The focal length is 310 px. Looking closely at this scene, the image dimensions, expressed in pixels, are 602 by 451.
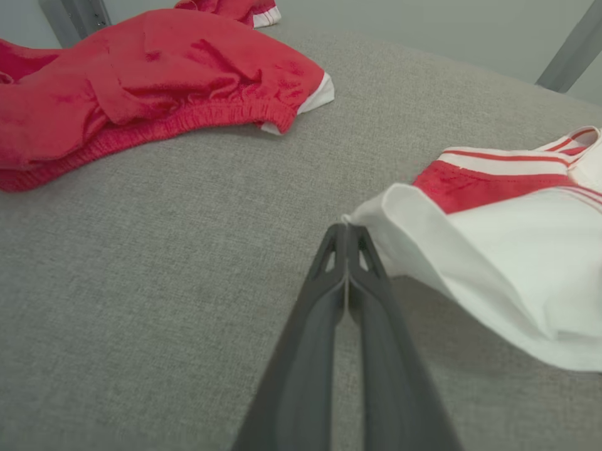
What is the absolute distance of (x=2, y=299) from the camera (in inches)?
6.24

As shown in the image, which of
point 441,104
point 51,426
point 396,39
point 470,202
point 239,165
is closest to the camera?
point 51,426

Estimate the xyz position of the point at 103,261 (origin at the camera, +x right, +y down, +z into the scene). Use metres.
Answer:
(-0.101, 0.018, 0.168)

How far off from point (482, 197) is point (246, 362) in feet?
0.517

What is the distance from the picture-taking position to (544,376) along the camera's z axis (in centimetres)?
14.2

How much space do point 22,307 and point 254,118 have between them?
156 mm

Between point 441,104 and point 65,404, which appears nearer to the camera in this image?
point 65,404

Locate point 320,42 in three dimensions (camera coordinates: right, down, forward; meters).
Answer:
(0.020, -0.188, 0.304)

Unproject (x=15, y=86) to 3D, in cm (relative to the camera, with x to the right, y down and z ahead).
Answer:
(-16.4, -8.0, 18.4)

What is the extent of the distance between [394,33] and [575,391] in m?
0.638

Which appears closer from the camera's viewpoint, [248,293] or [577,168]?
[248,293]

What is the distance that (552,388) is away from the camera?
0.139m

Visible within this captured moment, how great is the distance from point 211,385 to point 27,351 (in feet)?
0.278

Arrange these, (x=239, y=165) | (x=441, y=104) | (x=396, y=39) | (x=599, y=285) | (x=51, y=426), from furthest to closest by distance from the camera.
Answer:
1. (x=396, y=39)
2. (x=441, y=104)
3. (x=239, y=165)
4. (x=51, y=426)
5. (x=599, y=285)

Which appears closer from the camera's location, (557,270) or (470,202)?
(557,270)

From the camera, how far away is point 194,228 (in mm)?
178

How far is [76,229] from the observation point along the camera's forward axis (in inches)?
6.98

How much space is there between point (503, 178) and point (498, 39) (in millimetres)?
536

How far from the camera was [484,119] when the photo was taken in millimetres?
245

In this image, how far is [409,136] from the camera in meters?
0.225

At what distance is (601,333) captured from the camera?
0.302 ft

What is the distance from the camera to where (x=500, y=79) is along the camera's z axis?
299 millimetres

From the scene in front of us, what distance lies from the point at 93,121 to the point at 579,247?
26.1 cm
